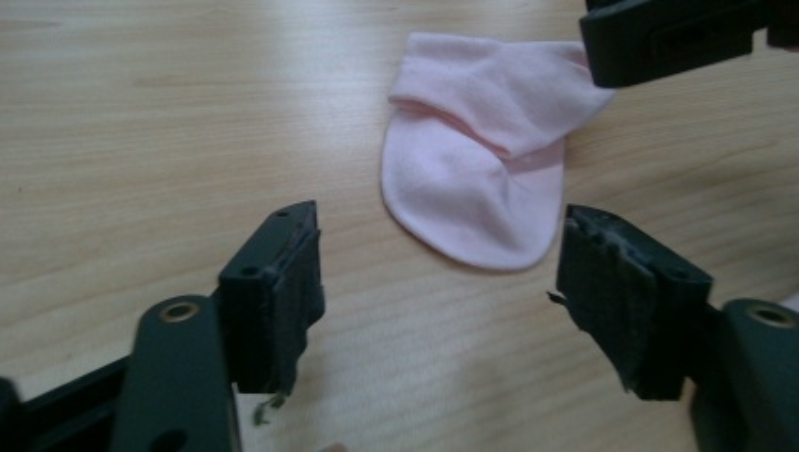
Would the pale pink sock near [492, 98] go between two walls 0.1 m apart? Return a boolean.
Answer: True
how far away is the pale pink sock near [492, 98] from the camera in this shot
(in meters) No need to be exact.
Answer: Estimated at 0.17 m.
